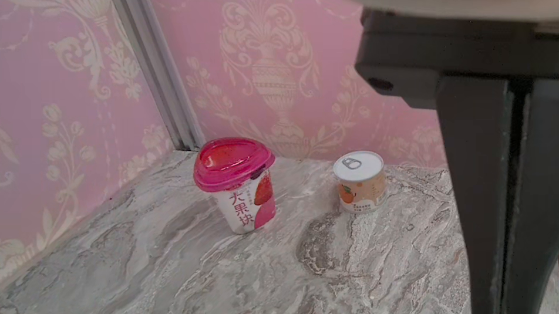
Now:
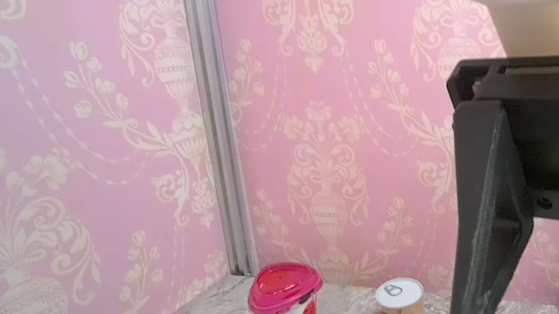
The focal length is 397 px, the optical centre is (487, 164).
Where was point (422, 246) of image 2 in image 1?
[381, 118]
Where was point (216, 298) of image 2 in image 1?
[163, 174]
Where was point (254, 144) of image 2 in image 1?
[172, 1]
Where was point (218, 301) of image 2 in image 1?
[164, 177]
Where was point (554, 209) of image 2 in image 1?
moved
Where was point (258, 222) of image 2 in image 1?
[195, 94]
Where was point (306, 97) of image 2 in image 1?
out of view
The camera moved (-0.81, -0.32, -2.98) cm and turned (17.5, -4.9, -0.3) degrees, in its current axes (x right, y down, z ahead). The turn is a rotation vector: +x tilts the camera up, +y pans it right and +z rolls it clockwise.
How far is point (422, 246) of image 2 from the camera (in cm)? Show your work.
Match in image 1: (381, 118)
Lens distortion: small
Without the rotation = (381, 118) rotated by (-17.5, 4.9, 0.3) degrees = (416, 240)
Shift in x = 416 − 422 = -6 px, too small to triangulate
Estimated depth ≈ 79.2 cm
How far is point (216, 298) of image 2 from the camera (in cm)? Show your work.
Match in image 1: (163, 174)
Lens distortion: small, but non-square pixels can throw off triangulation
Estimated depth ≈ 72.4 cm
